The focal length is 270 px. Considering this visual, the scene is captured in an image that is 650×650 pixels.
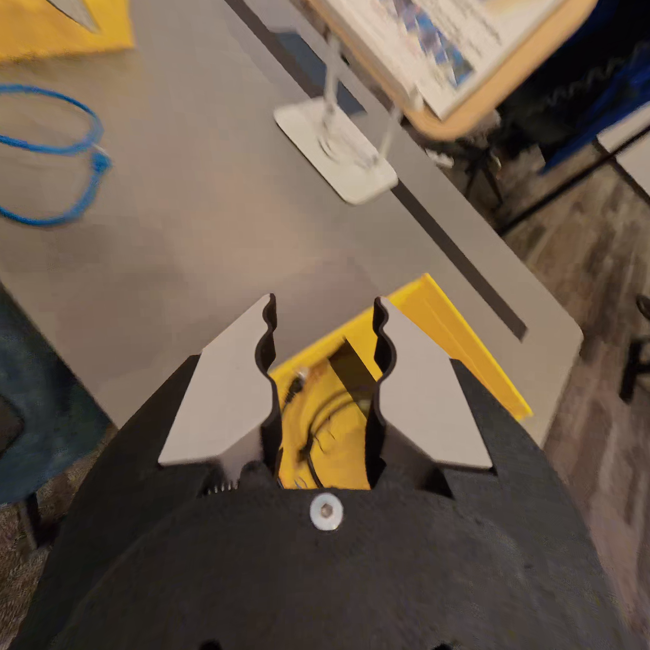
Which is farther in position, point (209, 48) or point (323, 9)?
point (209, 48)

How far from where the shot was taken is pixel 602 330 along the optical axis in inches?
75.92

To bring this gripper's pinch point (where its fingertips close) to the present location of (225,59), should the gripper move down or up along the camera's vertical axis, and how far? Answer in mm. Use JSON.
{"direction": "up", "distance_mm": 480}

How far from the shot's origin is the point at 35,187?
0.322 m

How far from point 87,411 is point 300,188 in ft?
1.449

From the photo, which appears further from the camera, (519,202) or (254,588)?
(519,202)

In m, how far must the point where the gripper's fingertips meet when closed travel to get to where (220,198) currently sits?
0.344

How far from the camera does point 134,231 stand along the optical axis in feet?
1.132

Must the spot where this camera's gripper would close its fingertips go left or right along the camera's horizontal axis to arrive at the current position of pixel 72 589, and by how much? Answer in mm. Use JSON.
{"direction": "left", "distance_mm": 41}

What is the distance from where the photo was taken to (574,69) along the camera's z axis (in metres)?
1.195

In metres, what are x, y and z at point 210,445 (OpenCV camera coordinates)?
(-0.027, 0.029, 0.064)

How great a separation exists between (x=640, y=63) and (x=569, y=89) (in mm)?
527

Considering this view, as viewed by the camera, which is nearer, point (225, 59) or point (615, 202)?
point (225, 59)

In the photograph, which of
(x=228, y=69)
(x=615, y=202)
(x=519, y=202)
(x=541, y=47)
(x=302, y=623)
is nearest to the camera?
(x=302, y=623)

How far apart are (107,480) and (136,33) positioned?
706 mm

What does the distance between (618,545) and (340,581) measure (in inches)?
85.21

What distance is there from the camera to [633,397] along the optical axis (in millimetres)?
1781

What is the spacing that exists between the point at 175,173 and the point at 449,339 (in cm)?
45.3

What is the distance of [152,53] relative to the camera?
452 millimetres

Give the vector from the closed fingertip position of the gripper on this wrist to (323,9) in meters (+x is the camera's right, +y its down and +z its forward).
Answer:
(-0.003, -0.414, 0.218)

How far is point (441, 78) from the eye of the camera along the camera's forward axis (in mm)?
353

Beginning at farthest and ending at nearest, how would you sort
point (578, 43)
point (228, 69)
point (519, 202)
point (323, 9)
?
1. point (519, 202)
2. point (578, 43)
3. point (228, 69)
4. point (323, 9)

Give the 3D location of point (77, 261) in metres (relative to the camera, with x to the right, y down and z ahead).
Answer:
(-0.283, -0.073, 0.311)

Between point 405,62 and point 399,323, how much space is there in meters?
0.430

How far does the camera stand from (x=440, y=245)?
545 millimetres

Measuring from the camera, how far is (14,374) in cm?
28.1

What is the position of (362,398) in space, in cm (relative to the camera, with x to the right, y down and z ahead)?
(4.8, 9.3, 34.7)
